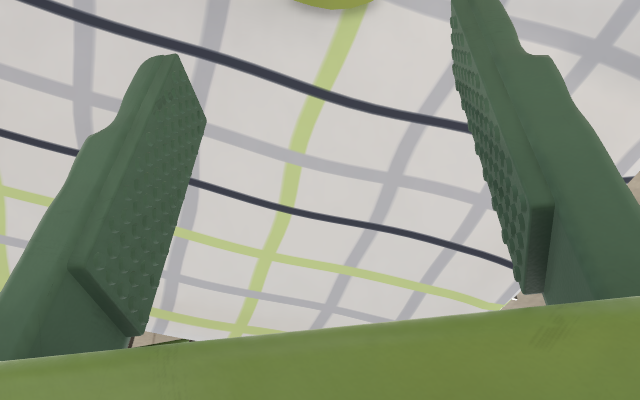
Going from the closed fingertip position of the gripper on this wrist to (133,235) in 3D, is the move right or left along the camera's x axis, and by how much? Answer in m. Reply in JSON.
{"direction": "left", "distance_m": 0.035}

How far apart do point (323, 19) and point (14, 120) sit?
219 mm

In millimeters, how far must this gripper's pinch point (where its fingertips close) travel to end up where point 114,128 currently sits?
58

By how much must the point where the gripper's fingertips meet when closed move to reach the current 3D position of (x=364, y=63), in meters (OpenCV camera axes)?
(0.027, -0.043, 0.177)

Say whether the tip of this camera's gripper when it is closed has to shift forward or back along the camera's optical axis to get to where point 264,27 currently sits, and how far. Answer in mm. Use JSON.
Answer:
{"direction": "forward", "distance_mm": 162}

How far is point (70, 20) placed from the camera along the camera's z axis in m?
0.302

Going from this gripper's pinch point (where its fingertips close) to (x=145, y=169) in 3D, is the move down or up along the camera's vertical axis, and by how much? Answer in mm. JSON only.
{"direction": "down", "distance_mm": 33}

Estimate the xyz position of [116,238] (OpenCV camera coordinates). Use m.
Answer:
(-0.037, 0.007, 0.094)

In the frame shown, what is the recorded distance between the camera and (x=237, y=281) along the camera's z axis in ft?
1.542

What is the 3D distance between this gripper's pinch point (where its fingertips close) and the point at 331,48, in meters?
0.178

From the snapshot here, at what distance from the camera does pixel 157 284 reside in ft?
0.346

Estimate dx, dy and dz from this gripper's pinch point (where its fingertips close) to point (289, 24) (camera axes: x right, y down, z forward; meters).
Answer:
(-0.017, -0.061, 0.161)

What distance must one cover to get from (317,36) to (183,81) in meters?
0.186

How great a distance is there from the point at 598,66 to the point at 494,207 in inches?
10.56

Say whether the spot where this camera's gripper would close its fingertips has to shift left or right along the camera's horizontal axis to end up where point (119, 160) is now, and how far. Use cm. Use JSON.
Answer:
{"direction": "left", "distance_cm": 3.9}

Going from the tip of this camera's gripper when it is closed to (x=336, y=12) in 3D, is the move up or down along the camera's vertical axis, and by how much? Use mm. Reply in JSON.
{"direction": "up", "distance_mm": 66}

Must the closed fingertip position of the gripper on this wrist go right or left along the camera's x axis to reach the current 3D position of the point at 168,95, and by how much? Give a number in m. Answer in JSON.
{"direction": "left", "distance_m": 0.035}

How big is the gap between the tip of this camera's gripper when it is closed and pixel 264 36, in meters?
0.178

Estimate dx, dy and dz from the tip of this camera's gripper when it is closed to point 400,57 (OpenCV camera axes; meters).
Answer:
(0.049, -0.046, 0.174)

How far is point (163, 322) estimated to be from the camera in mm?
505
